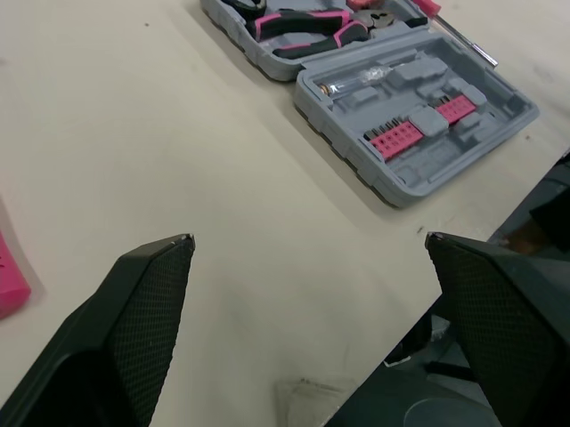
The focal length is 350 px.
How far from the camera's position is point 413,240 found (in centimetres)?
20.8

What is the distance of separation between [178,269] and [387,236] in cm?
14.5

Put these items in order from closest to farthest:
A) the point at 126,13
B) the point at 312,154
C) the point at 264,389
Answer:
the point at 264,389 → the point at 312,154 → the point at 126,13

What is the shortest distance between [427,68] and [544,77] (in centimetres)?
19.6

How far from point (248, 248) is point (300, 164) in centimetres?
6.8

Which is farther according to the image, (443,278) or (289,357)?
(289,357)

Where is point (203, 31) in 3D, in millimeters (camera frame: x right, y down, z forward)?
(-61, -143, 265)

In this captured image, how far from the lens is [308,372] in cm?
15.6

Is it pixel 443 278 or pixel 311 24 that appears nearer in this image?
pixel 443 278

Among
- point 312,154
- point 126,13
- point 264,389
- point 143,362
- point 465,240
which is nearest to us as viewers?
point 143,362

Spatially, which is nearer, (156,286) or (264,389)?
(156,286)

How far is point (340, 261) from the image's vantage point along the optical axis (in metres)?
0.19

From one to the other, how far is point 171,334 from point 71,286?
0.305 feet

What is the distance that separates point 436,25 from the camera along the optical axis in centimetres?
37.8

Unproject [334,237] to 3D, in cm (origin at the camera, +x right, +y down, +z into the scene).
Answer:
(2.9, 1.1, 19.5)

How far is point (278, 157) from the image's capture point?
216mm

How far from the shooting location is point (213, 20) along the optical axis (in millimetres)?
275

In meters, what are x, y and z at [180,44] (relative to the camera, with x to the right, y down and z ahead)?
(-0.074, -0.126, 0.251)

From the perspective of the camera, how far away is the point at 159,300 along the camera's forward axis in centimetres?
7.7

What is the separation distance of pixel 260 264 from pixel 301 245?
2.5cm

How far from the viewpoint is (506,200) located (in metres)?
0.25

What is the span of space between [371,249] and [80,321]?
162 millimetres

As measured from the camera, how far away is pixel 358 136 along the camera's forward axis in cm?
21.4
